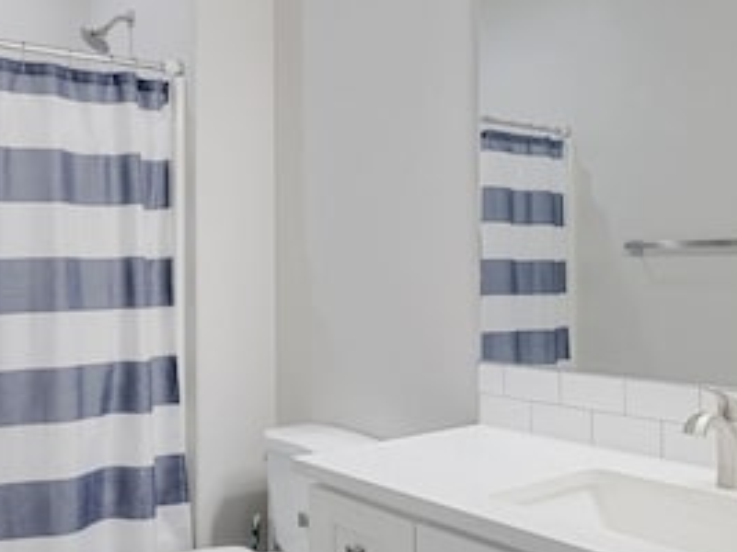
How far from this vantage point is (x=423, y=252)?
2.13 meters

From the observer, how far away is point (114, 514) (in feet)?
7.71

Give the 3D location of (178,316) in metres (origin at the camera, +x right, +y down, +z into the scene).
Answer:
(-0.59, 0.13, 2.49)

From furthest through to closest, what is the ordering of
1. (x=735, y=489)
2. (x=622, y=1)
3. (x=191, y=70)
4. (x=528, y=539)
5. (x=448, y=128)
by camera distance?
(x=191, y=70)
(x=448, y=128)
(x=622, y=1)
(x=735, y=489)
(x=528, y=539)

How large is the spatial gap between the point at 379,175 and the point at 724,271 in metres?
0.94

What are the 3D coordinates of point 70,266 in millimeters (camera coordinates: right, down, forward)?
(-859, -26, 2285)

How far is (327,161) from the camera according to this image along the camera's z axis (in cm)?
243

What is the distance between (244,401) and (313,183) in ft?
2.36

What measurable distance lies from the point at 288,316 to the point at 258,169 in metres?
0.48

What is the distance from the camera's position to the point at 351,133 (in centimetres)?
234

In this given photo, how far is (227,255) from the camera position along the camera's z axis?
101 inches

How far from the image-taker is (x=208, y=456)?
98.7 inches

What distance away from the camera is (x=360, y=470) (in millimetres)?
1521

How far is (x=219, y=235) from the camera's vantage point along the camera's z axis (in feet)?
8.32

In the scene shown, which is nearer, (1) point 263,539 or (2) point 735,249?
(2) point 735,249

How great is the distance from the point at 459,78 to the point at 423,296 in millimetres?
545

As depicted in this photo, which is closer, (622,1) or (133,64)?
(622,1)

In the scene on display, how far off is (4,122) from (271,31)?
2.97 ft

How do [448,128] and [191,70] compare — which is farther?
[191,70]

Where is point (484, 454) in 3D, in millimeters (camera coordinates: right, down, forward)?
(227, 362, 1684)

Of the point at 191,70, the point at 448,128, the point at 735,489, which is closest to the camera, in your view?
the point at 735,489

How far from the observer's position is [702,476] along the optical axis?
5.03 ft

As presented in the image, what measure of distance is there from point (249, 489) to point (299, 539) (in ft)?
1.33
